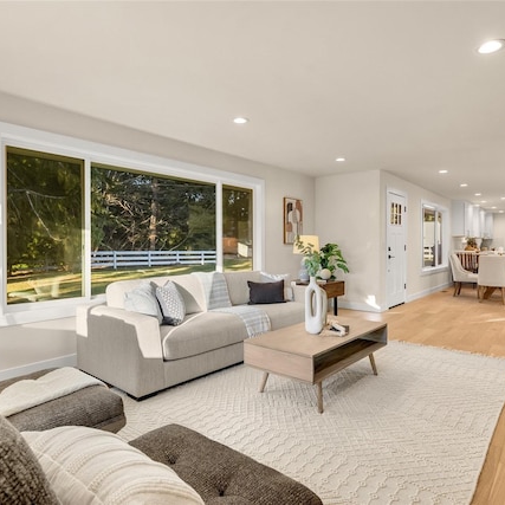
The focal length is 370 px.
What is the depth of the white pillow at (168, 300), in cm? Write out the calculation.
Edges: (166, 280), (179, 324)
Physical span ≈ 39.4 cm
Apparent span = sqrt((179 - 166)^2 + (324 - 280)^2) = 46 px
Distance = focal length * physical span / apparent span = 370 * 39.4 / 46 = 316.9 cm
